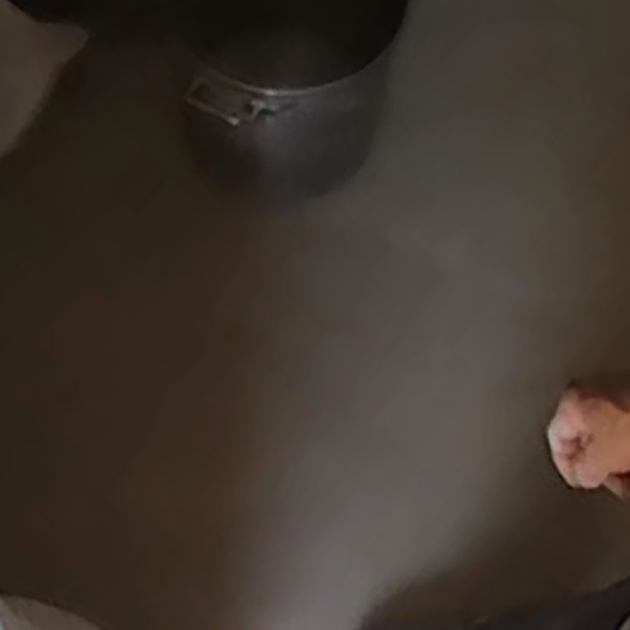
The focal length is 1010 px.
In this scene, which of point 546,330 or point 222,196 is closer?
point 222,196

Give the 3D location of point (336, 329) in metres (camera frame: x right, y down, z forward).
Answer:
(0.033, 0.021, 1.612)

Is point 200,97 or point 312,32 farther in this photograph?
point 312,32

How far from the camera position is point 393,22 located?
5.085 ft

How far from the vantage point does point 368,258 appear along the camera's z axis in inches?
64.66

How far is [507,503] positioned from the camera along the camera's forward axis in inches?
64.21

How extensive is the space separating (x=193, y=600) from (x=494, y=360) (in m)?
0.625

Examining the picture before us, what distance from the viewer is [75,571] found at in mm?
1431

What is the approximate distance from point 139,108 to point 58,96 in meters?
0.126

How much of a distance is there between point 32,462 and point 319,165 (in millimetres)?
622

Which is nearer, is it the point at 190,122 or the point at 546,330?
the point at 190,122

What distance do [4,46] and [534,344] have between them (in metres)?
0.997

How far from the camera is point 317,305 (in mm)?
1604

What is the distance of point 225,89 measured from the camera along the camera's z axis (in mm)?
1297

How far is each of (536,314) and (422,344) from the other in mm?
234

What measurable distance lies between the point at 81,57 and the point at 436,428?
2.636 ft

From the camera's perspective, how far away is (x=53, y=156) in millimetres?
1526

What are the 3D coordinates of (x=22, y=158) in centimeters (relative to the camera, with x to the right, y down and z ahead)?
(-45.0, -24.0, 152.1)

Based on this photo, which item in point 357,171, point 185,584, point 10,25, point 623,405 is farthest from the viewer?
point 357,171

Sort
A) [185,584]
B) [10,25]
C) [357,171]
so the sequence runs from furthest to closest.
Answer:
1. [357,171]
2. [185,584]
3. [10,25]

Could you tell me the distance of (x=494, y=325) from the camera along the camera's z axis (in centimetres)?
172.9

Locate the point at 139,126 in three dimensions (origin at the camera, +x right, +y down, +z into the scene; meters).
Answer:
(-0.275, -0.294, 1.552)

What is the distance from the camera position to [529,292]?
69.99 inches
